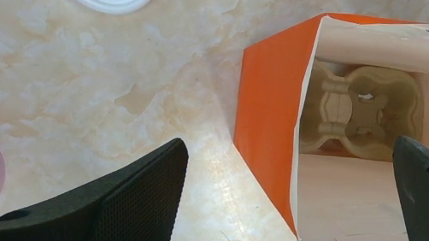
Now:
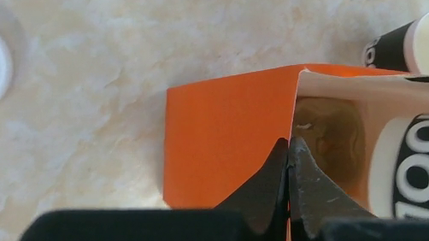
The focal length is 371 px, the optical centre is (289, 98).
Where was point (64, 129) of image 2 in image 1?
[185, 41]
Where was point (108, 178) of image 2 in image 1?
[209, 90]
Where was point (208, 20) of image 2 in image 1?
out of view
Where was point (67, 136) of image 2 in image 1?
[185, 47]
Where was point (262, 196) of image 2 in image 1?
on the gripper
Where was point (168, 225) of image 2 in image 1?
on the gripper
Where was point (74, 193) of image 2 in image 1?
[181, 95]
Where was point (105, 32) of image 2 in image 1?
out of view
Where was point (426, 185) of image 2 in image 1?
moved
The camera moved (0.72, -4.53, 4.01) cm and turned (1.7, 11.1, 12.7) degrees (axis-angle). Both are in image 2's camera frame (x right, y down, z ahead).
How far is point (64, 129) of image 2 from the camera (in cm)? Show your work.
Match in image 1: (185, 41)
Lens distortion: small
Corrected for the turn = (185, 41) rotated by (-1.7, -11.1, -12.7) degrees = (93, 82)
Disparity in y = 82 - 129 = -47 px
Pixels from centre = 82 - 98 = -16 px
Depth = (focal length * move down - pixels from centre * move ahead) / disparity = (371 * (-4.53) - (-16) * 4.01) / (-47) = (-1680.63 - (-64.16)) / (-47) = -1616.47 / (-47) = 34.4 cm
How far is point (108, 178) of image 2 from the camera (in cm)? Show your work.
Match in image 1: (209, 90)
Lens distortion: small
Corrected for the turn = (209, 90) rotated by (-1.7, -11.1, -12.7) degrees = (131, 128)
Disparity in y = 128 - 178 = -50 px
Pixels from centre = 128 - 98 = 30 px
Depth = (focal length * move down - pixels from centre * move ahead) / disparity = (371 * (-4.53) - 30 * 4.01) / (-50) = (-1680.63 - 120.3) / (-50) = -1800.93 / (-50) = 36.0 cm
